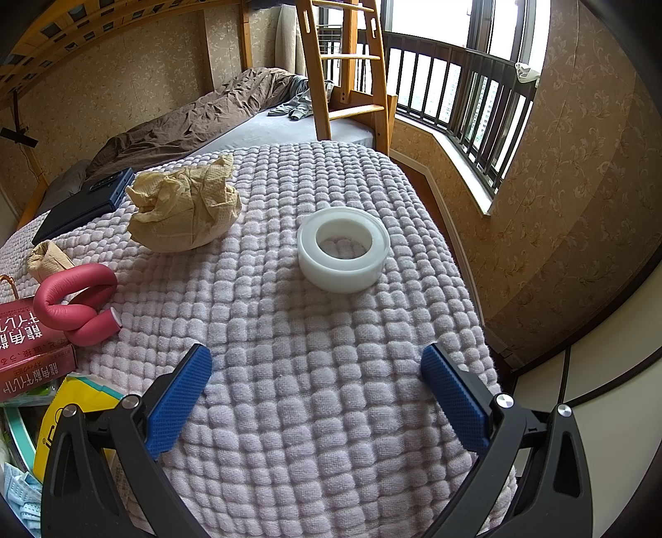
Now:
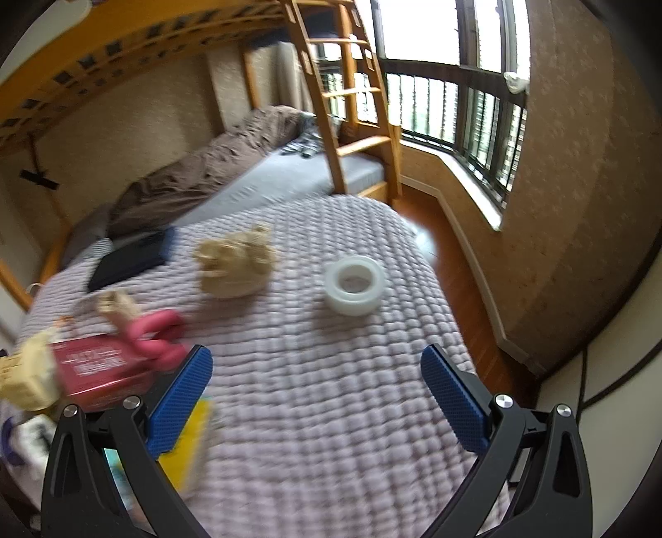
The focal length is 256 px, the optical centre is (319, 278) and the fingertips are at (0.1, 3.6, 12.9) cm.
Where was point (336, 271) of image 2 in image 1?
[317, 226]
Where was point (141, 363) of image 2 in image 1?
[59, 337]
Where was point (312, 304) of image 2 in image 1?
[279, 272]
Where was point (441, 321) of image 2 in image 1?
[459, 311]
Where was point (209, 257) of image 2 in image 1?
[145, 194]
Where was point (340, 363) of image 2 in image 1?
[315, 370]
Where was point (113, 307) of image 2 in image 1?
[41, 262]
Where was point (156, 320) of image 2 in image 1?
[76, 276]
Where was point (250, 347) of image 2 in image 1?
[188, 329]
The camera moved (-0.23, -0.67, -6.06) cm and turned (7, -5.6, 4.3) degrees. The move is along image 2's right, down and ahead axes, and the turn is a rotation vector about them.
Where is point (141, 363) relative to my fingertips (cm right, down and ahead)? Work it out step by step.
Same point in image 1: (59, 337)
Lens distortion: too large to triangulate
Estimated depth ≈ 15.8 cm
Right of the camera ≈ -14.1 cm
Down from the camera ≈ 6.7 cm
Offset = (right, down, depth) - fingertips = (-14.1, 6.7, 15.8) - (0.1, 3.6, 12.9) = (-14.2, 3.1, 2.9) cm
Is that point where the fingertips would close? no
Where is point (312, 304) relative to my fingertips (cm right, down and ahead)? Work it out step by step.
Same point in image 1: (279, 272)
Lens distortion: small
With the camera's turn undone = (279, 272) rotated by (-7, 5.6, -4.3) degrees = (305, 305)
Disparity in x = 305 - 312 = -7 px, too small to triangulate
Estimated depth ≈ 19.9 cm
Right of the camera = (x - centre x) * depth / focal length = (312 - 319) * 19.9 / 256 = -0.5 cm
Down from the camera = (y - centre y) * depth / focal length = (304 - 278) * 19.9 / 256 = 2.0 cm
Offset = (right, down, depth) - fingertips = (-0.5, 2.0, 19.9) - (0.1, 3.6, 12.9) = (-0.6, -1.6, 7.0) cm
Is that point where the fingertips would close? no
